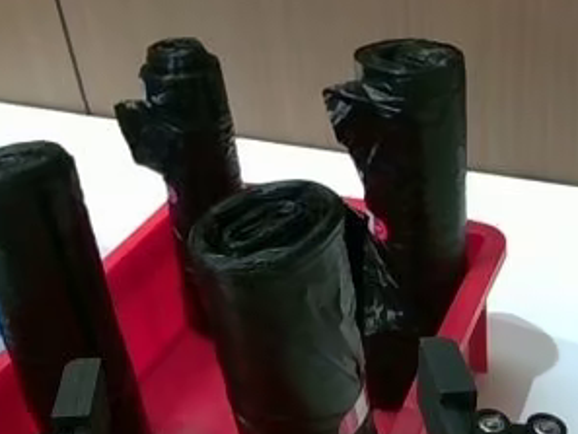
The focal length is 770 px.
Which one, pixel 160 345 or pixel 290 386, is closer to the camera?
pixel 290 386

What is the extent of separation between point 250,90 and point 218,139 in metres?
0.252

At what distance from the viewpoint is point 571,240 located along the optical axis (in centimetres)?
46.7

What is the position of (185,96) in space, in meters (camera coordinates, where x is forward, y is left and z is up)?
(0.348, 0.048, 0.056)

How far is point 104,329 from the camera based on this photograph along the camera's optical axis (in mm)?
301

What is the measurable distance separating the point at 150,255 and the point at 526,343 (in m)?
0.195

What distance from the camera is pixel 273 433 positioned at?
0.240m

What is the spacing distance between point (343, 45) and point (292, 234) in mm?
350

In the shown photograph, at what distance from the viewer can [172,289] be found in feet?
1.354

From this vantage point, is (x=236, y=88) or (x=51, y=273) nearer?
(x=51, y=273)

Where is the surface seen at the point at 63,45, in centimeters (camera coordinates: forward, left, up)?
(68.2, 20.8, 15.7)

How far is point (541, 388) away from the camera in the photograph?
37.6cm

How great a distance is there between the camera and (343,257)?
0.731 ft

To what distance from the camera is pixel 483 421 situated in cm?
14.4

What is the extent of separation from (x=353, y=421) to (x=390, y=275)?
0.103 m

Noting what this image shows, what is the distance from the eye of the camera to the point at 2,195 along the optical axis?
25.9 cm

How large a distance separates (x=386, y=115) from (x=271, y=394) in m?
0.122

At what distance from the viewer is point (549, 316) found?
0.415 m

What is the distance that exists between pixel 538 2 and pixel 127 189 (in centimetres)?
32.2

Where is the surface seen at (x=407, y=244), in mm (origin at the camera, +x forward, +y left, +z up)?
(327, -49, -11)

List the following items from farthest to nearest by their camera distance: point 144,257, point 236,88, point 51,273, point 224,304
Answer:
point 236,88, point 144,257, point 51,273, point 224,304

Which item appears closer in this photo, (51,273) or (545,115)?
(51,273)

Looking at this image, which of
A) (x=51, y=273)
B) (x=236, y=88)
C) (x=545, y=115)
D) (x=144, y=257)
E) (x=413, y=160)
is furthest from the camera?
(x=236, y=88)
